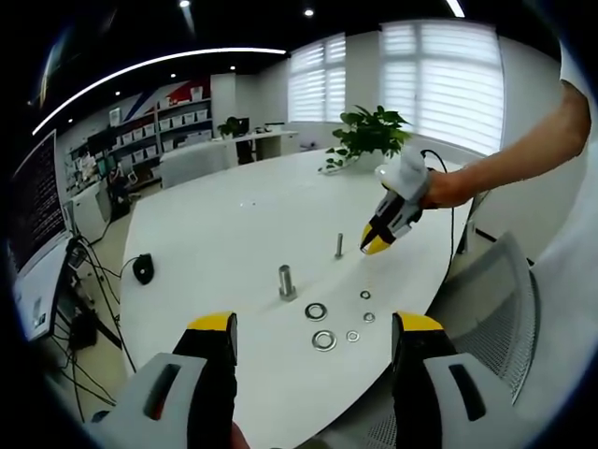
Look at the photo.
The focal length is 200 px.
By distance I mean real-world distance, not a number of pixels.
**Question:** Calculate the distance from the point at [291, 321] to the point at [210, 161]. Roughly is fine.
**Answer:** approximately 105 centimeters

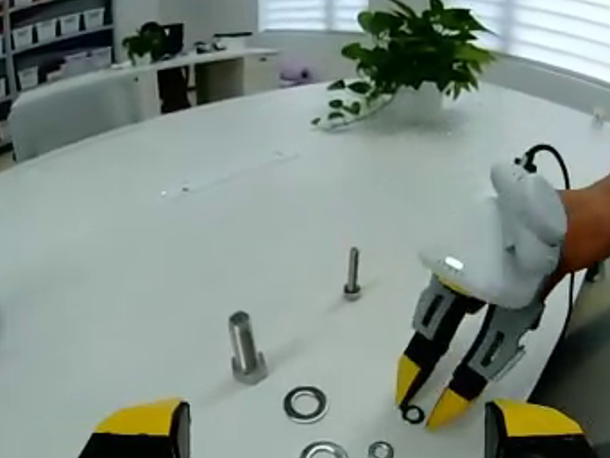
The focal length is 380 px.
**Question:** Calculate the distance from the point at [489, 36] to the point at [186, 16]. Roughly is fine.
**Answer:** approximately 395 centimeters

